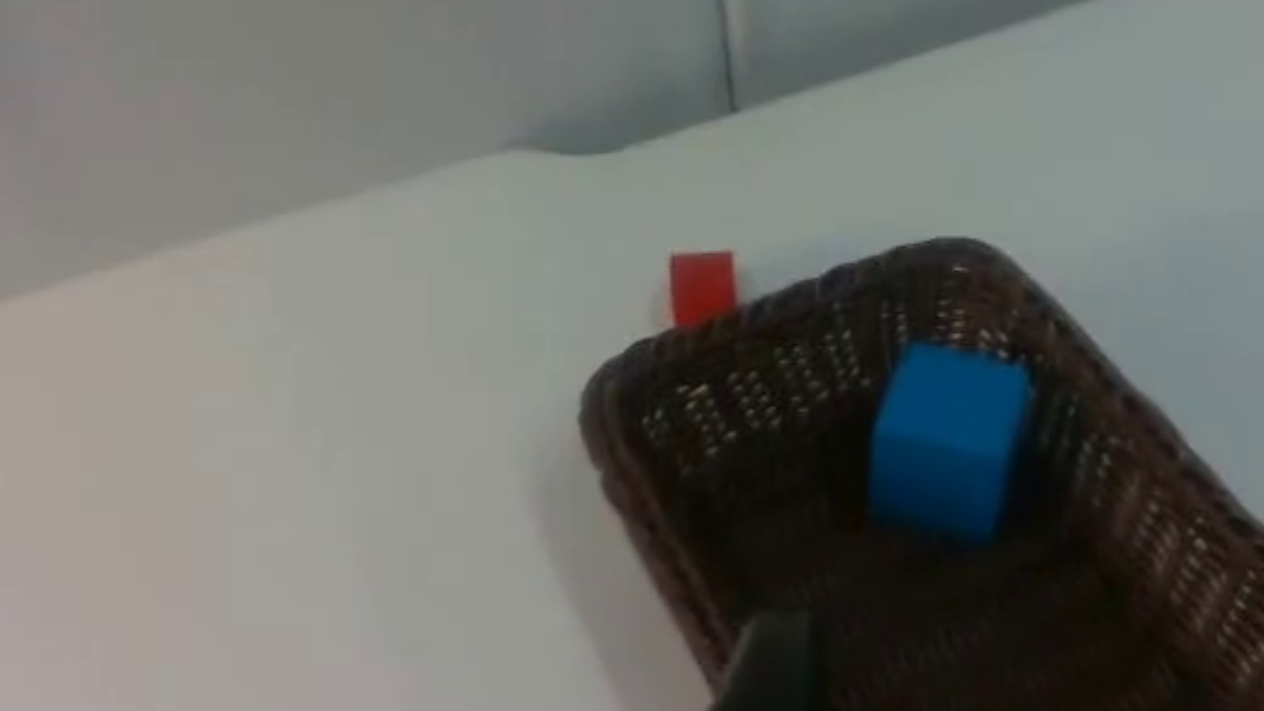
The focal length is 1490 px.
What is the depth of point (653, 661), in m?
0.56
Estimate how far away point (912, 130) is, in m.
0.79
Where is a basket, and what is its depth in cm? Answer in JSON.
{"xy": [639, 471], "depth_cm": 53.7}
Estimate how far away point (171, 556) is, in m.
0.60
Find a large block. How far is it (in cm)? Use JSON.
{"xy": [948, 439], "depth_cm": 54.6}
